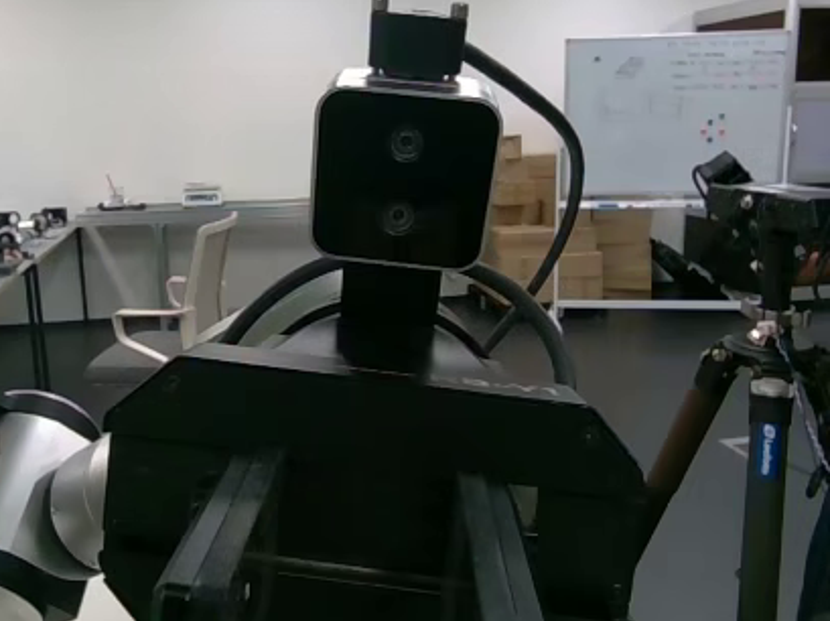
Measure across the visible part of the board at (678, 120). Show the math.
True span ≈ 94.1 cm
Edges: (676, 33), (680, 195)
Span in pixels = √((680 - 676)² + (195 - 33)²) = 162 px
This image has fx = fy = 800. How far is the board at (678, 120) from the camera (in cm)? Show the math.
Depth = focal length × true span / span in pixels = 800 × 94.1 / 162 = 464.7 cm
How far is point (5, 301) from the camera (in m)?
4.94
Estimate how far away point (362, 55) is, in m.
5.11
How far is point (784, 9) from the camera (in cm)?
467.5
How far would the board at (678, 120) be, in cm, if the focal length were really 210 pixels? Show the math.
Depth = focal length × true span / span in pixels = 210 × 94.1 / 162 = 122.0 cm
